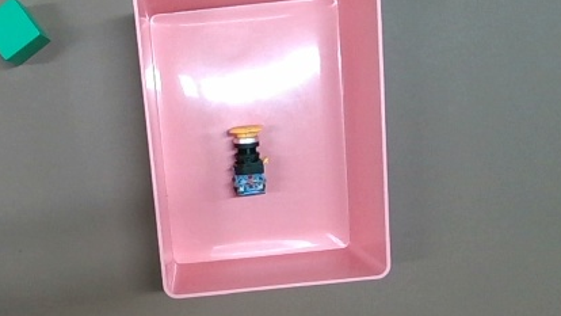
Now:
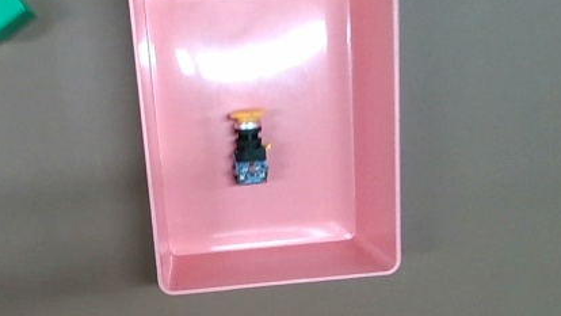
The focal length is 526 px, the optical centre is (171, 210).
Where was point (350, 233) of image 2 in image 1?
[344, 242]
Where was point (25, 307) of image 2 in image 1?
[36, 313]
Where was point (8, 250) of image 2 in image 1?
[21, 259]
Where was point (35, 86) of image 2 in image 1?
[49, 105]
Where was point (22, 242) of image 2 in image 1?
[34, 251]
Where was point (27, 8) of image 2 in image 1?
[42, 34]
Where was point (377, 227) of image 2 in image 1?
[368, 234]
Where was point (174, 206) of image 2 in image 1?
[177, 217]
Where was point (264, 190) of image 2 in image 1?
[262, 201]
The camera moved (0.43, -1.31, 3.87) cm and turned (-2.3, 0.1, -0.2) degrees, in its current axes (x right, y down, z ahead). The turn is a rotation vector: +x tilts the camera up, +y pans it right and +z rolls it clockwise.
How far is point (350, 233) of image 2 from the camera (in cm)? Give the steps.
Same point in image 1: (344, 242)
Lens distortion: small
Without the rotation = (344, 242) rotated by (2.3, -0.1, 0.2) degrees = (343, 221)
Parallax in y = 221 - 233 = -12 px
Pixels from centre = 221 - 210 = 11 px
Depth = (focal length * move down - pixels from centre * move ahead) / parallax = (526 * (-1.31) - 11 * 3.87) / (-12) = (-689.06 - 42.57) / (-12) = -731.63 / (-12) = 61.0 cm
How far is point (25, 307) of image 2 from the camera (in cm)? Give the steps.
Same point in image 1: (36, 313)
Lens distortion: small
Without the rotation = (36, 313) rotated by (2.3, -0.1, 0.2) degrees = (36, 291)
Parallax in y = 291 - 307 = -16 px
Pixels from centre = 291 - 210 = 81 px
Depth = (focal length * move down - pixels from centre * move ahead) / parallax = (526 * (-1.31) - 81 * 3.87) / (-16) = (-689.06 - 313.47) / (-16) = -1002.53 / (-16) = 62.7 cm
